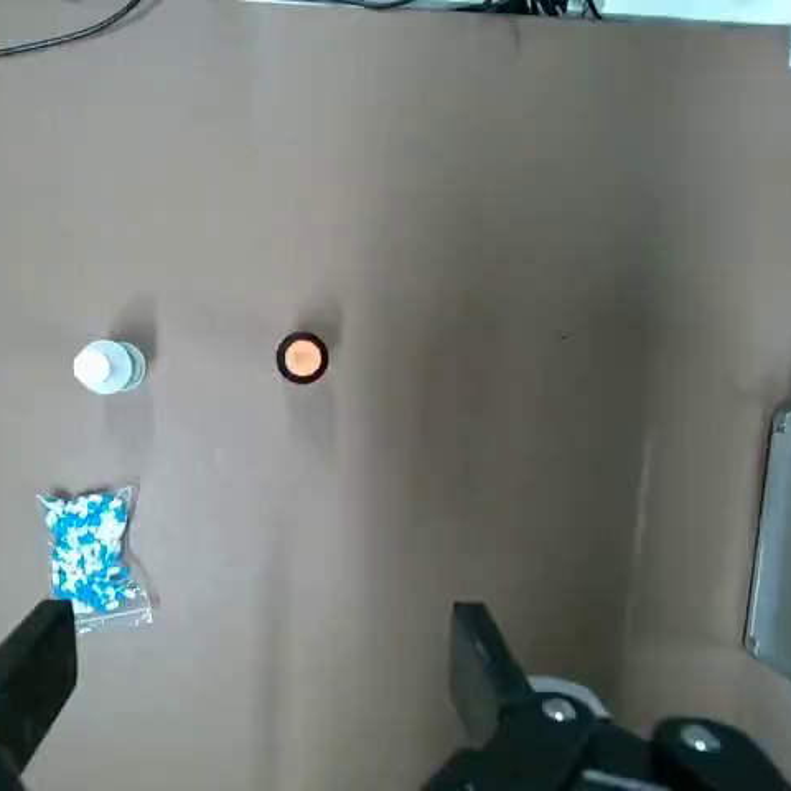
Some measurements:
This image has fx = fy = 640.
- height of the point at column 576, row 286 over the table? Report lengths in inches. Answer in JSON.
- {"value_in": 0.0}
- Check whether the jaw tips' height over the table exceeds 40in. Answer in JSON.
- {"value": false}
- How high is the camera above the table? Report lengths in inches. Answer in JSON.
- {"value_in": 24.0}
